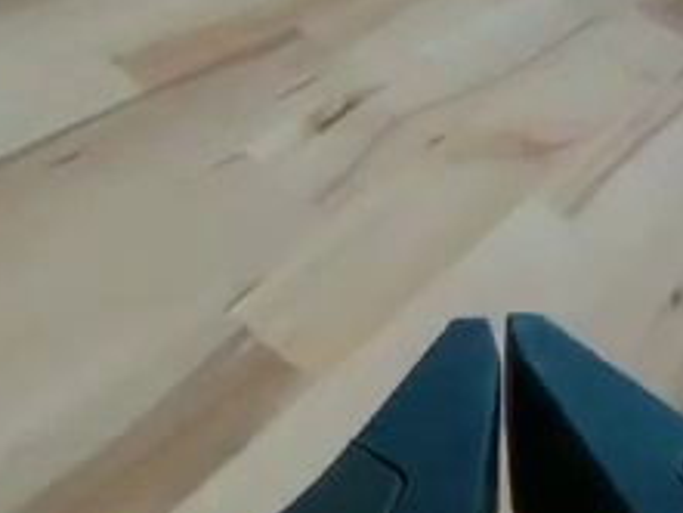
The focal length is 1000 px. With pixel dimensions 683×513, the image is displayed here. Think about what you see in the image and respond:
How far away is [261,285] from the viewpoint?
341 millimetres

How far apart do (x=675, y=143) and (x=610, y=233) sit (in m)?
0.096

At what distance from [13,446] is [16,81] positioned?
6.08 inches

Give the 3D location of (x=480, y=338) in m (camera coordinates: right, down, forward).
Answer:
(0.014, 0.008, 0.100)

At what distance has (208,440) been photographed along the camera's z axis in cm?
29.5

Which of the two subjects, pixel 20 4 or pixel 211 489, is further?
pixel 20 4

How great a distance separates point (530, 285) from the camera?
1.249 feet

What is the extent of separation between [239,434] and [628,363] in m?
0.152

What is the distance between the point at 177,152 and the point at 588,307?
16.6 cm

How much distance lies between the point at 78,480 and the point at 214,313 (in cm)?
7.2

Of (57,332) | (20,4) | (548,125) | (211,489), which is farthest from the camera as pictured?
(548,125)

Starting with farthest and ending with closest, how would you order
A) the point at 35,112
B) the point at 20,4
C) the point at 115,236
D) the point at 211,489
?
1. the point at 20,4
2. the point at 35,112
3. the point at 115,236
4. the point at 211,489

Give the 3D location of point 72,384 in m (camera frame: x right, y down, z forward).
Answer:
(-0.076, 0.036, 0.294)

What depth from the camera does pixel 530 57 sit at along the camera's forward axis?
19.74 inches

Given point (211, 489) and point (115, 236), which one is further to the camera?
point (115, 236)

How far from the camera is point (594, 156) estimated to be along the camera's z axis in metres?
0.455

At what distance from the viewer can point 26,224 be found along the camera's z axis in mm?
329

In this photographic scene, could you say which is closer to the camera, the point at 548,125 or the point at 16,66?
the point at 16,66

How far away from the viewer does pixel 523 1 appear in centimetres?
54.0

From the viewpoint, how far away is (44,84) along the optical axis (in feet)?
1.237

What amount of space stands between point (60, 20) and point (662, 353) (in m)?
0.272

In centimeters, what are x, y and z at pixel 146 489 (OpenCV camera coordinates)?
(-5.2, 6.2, 27.8)

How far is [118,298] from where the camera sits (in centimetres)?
32.0
